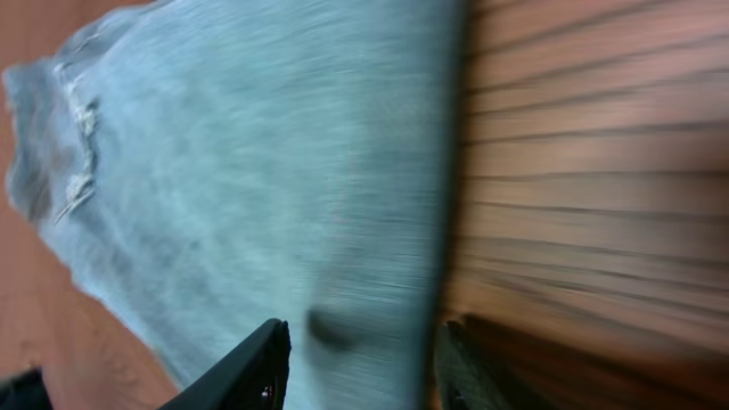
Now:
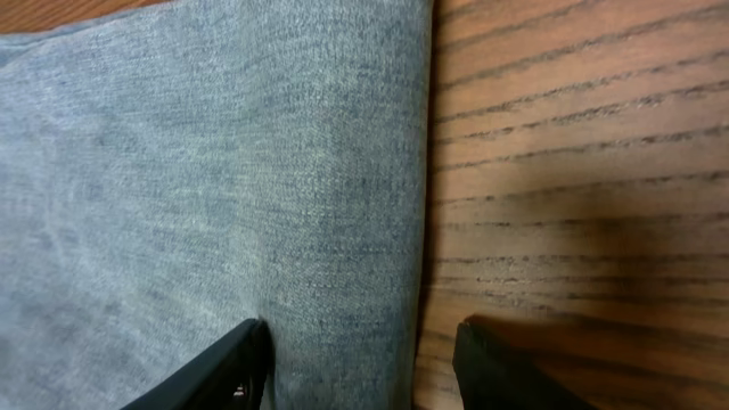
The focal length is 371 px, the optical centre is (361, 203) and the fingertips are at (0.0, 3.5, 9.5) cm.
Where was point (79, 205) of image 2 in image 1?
[174, 157]
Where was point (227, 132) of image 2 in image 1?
[276, 99]
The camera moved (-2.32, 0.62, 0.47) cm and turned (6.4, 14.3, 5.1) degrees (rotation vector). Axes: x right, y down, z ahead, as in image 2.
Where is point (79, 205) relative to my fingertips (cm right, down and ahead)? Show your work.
Match in image 1: (174, 157)
Lens distortion: small
Corrected for the turn = (174, 157) rotated by (-6.4, -14.3, -5.1) degrees = (37, 219)
Shift in x = 37 - 79 = -42 px
Pixels from centre = 37 - 361 = -324 px
Depth = (focal length · move right - pixels from centre · move ahead) / shift = (371 · (-2.32) - (-324) · 0.47) / (-42) = (-860.72 - (-152.28)) / (-42) = -708.44 / (-42) = 16.9 cm
Right of the camera ≈ -13.0 cm
Down from the camera ≈ 0.1 cm
Offset = (right, down, depth) - fingertips = (-13.0, 0.1, 16.9) - (0.0, 3.5, 9.5) = (-13.0, -3.4, 7.4) cm
Between the fingers? no
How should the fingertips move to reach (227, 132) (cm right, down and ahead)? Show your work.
Match in image 1: (276, 99)
Lens distortion: small
Corrected for the turn = (276, 99) rotated by (-6.4, -14.3, -5.1) degrees = (166, 148)
Shift in x = 166 - 227 = -61 px
Pixels from centre = 166 - 361 = -195 px
Depth = (focal length · move right - pixels from centre · move ahead) / shift = (371 · (-2.32) - (-195) · 0.47) / (-61) = (-860.72 - (-91.65)) / (-61) = -769.07 / (-61) = 12.6 cm
Right of the camera = (x - centre x) · depth / focal length = (227 - 361) · 12.6 / 371 = -4.6 cm
Down from the camera = (y - centre y) · depth / focal length = (132 - 203) · 12.6 / 371 = -2.4 cm
Offset = (right, down, depth) - fingertips = (-4.6, -2.4, 12.6) - (0.0, 3.5, 9.5) = (-4.6, -5.9, 3.1) cm
Between the fingers? no
